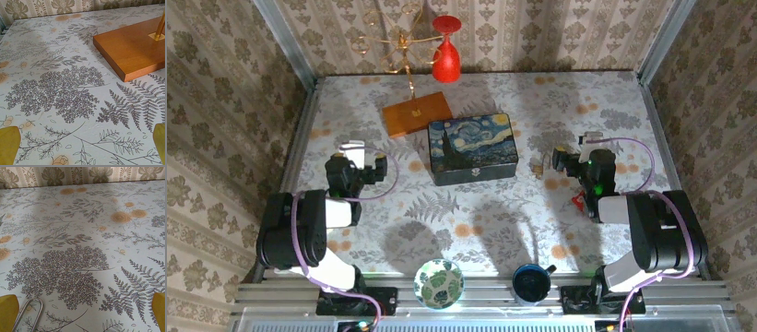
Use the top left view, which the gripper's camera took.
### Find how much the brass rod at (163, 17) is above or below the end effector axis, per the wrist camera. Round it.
up: 0.07m

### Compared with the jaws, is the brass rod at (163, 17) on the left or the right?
right

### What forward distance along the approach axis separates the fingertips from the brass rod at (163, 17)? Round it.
0.18m

